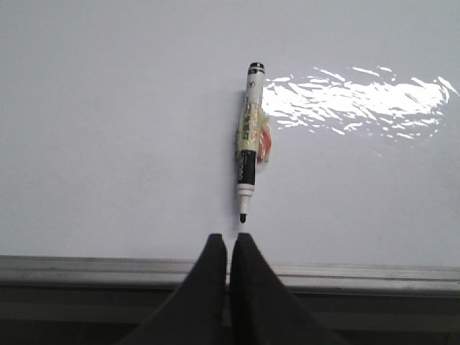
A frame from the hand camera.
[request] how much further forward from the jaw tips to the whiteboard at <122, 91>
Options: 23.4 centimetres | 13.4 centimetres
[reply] 23.4 centimetres
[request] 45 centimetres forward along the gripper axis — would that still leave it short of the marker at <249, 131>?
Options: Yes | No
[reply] No
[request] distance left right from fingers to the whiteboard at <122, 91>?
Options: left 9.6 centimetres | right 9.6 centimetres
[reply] left 9.6 centimetres
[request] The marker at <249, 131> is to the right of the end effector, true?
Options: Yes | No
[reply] Yes
